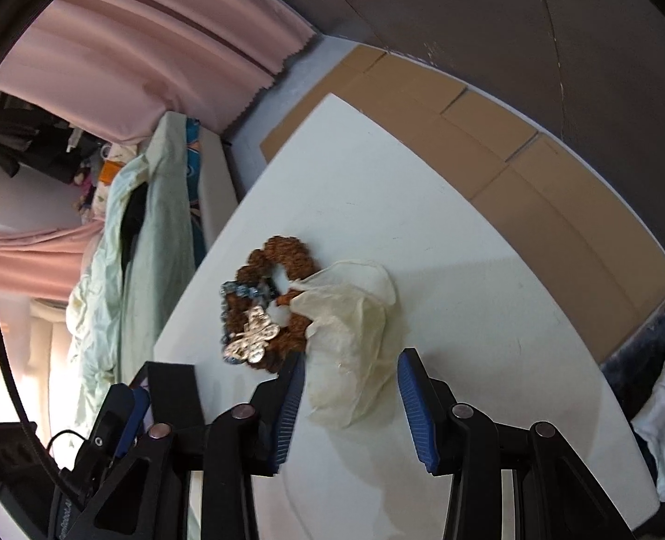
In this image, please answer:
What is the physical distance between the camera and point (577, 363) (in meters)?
0.077

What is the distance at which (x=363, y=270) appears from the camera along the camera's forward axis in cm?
15.9

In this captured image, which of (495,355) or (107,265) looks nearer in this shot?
(495,355)

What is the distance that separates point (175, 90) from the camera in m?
1.101

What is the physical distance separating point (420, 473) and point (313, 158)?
22.0 cm

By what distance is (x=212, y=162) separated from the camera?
1083 millimetres

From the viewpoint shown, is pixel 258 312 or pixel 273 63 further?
pixel 273 63

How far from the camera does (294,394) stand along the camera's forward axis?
9.3cm

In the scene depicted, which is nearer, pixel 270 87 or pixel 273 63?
pixel 273 63

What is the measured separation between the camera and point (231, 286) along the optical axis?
7.87 inches

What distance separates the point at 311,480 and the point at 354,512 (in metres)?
0.038

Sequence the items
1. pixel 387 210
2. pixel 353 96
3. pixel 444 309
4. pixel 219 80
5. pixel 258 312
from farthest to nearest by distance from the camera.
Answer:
1. pixel 219 80
2. pixel 353 96
3. pixel 258 312
4. pixel 387 210
5. pixel 444 309

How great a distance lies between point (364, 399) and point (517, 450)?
8.7 centimetres

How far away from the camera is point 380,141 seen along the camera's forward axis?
17.1 cm

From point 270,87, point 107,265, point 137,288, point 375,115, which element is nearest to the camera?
point 137,288

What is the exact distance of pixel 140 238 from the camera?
2.140 ft

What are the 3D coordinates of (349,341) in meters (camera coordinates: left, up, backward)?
(-0.007, -0.032, -0.126)

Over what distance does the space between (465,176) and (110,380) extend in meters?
1.179

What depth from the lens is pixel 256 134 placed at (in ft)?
4.264

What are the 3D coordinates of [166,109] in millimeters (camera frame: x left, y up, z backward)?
(882, 851, -1150)

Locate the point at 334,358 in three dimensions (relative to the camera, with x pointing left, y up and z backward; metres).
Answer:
(-0.001, -0.041, -0.128)

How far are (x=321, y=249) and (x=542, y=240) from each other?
48.8cm

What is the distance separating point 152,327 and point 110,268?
0.399m
